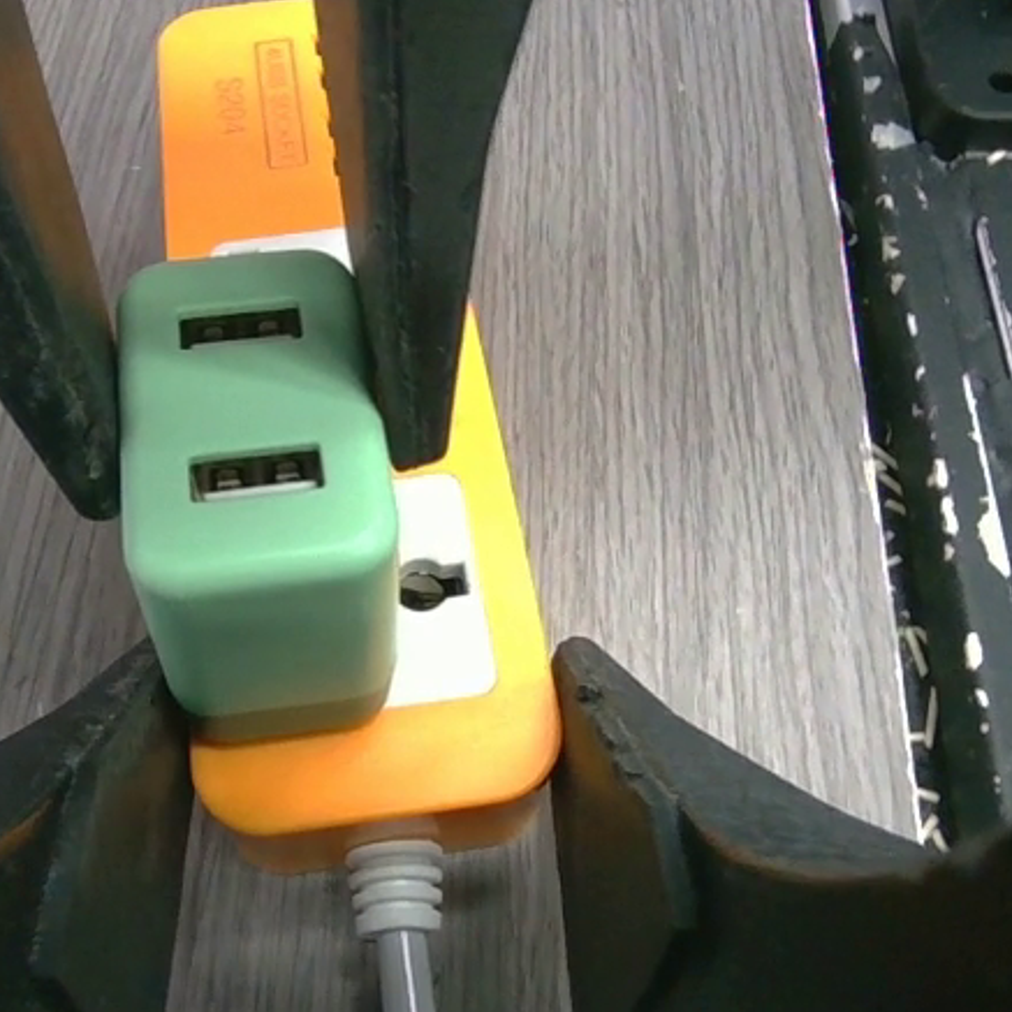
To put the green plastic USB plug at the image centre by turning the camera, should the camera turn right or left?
Left

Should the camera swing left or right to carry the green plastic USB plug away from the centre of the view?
Right

